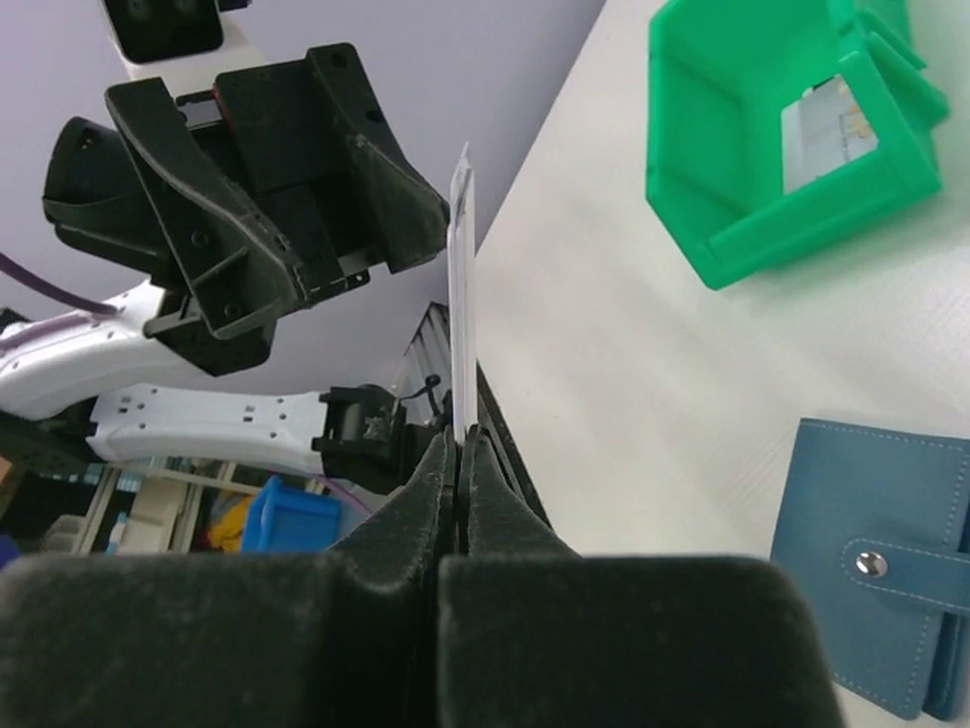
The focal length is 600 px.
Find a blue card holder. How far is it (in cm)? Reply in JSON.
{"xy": [870, 531], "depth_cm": 24.0}
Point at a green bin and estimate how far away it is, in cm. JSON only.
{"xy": [796, 109], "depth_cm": 34.7}
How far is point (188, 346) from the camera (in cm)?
37.7
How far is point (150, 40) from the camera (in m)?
0.239
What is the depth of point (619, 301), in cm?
46.3
